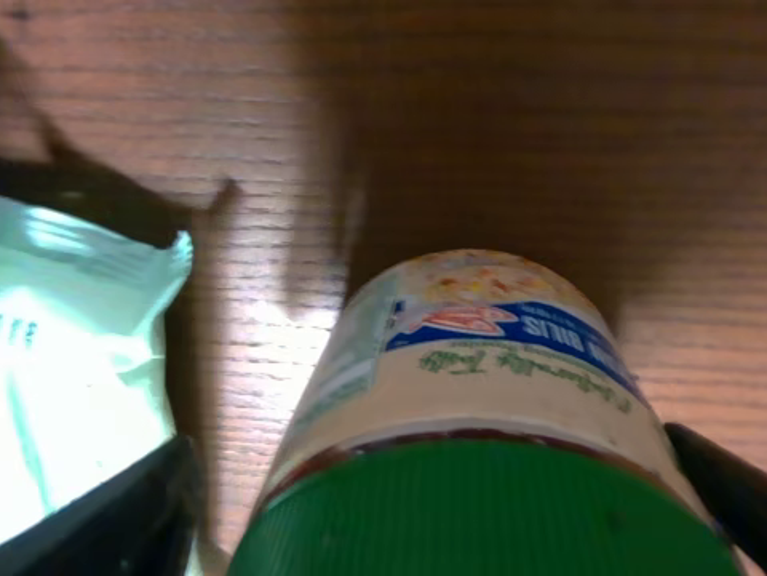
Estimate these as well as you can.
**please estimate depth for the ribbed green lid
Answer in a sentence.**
That's 51 millimeters.

